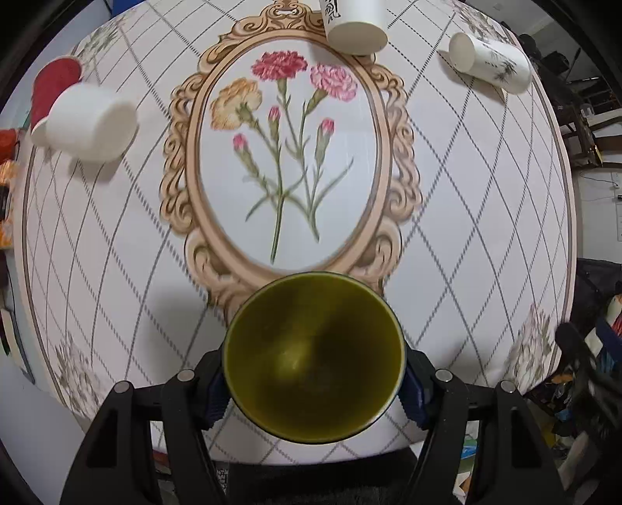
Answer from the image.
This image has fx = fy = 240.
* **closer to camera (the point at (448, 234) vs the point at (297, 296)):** point at (297, 296)
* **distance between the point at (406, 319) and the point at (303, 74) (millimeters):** 231
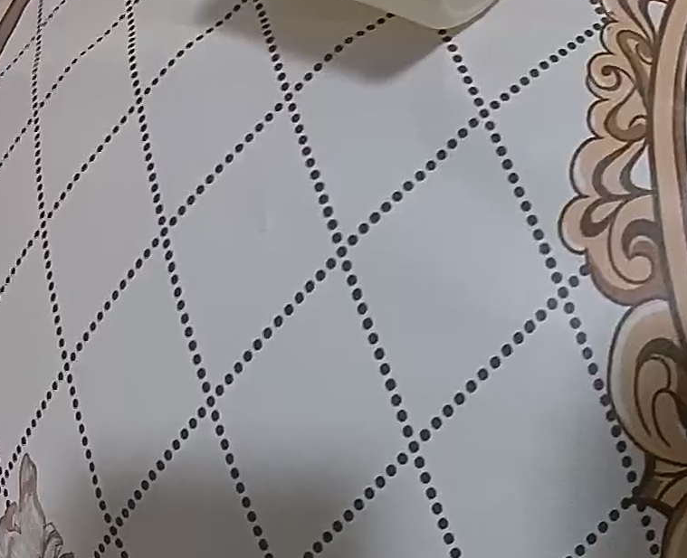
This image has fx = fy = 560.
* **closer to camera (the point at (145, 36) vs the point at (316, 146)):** point at (316, 146)
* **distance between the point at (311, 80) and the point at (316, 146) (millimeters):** 27
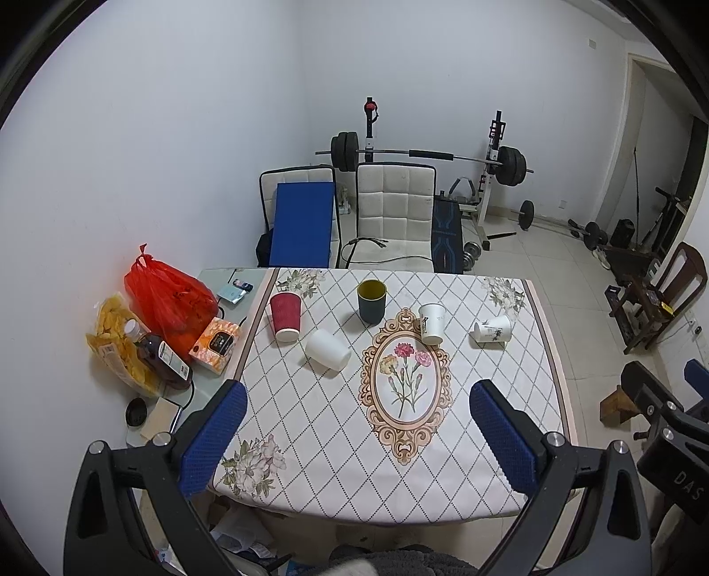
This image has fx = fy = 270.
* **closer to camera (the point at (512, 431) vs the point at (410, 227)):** point at (512, 431)
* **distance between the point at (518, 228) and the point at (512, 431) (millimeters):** 2774
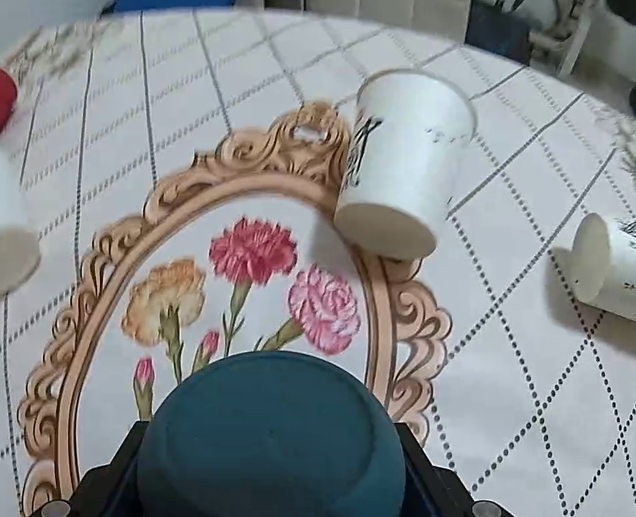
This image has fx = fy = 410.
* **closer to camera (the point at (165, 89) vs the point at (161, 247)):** point at (161, 247)
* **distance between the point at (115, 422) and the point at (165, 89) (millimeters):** 260
